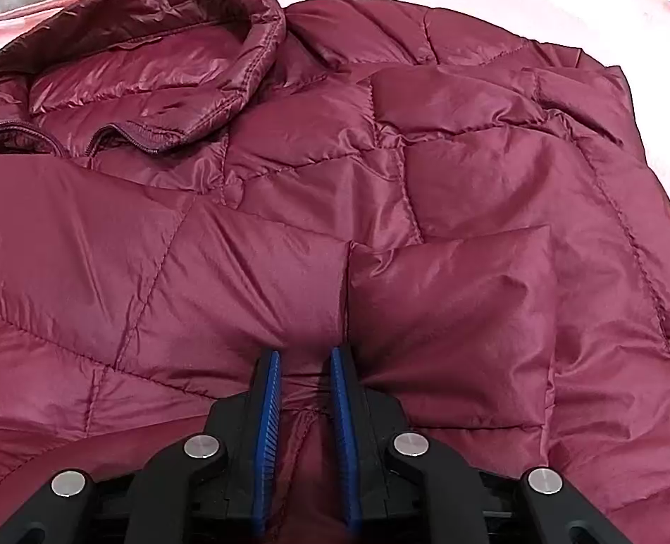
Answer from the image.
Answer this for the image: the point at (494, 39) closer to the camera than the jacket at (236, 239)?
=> No
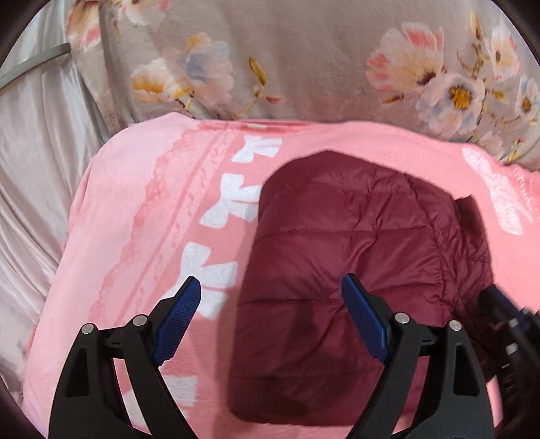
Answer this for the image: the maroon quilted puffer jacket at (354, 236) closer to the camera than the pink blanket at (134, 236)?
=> Yes
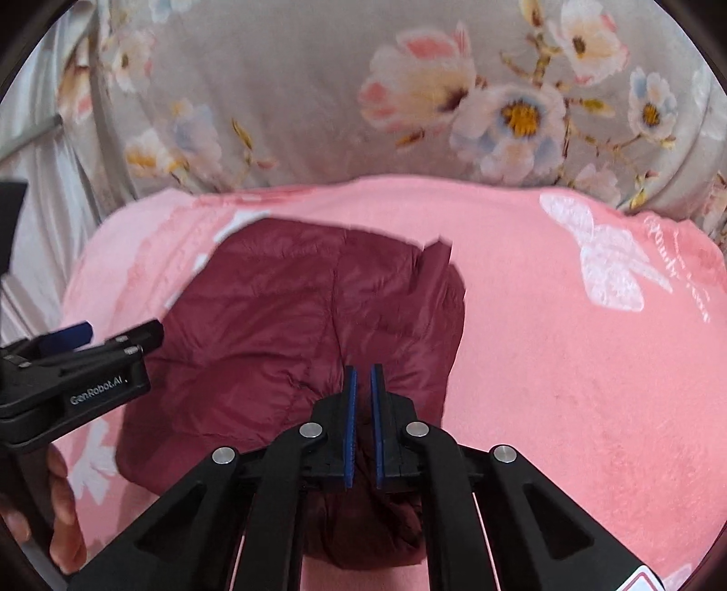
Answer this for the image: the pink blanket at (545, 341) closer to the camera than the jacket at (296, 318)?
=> No
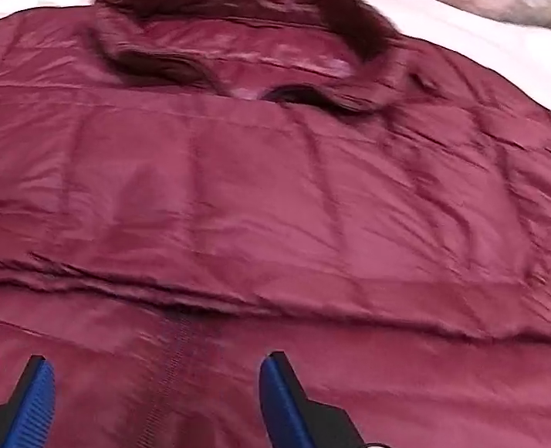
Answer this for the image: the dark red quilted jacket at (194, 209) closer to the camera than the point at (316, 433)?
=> No
